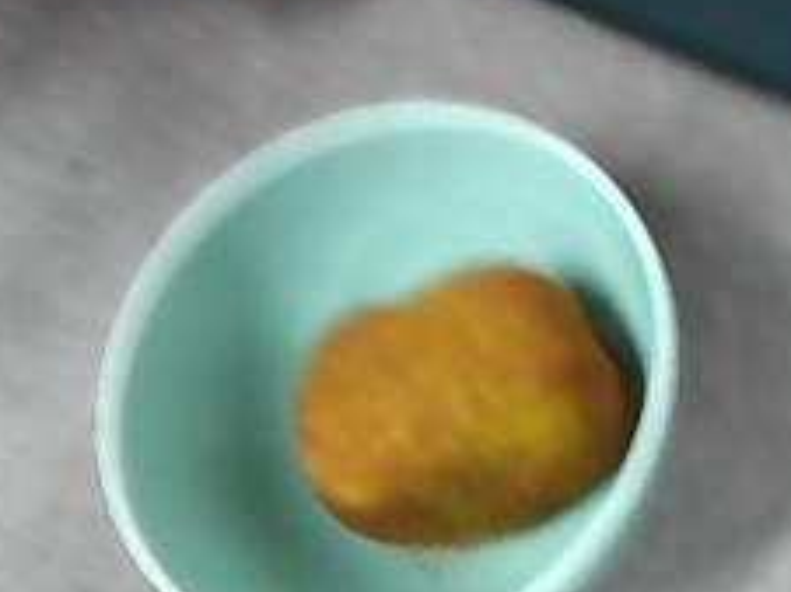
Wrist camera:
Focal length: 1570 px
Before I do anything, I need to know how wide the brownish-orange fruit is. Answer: ~2.5in.
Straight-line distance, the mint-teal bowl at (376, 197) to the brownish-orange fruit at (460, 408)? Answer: ~2.5in.
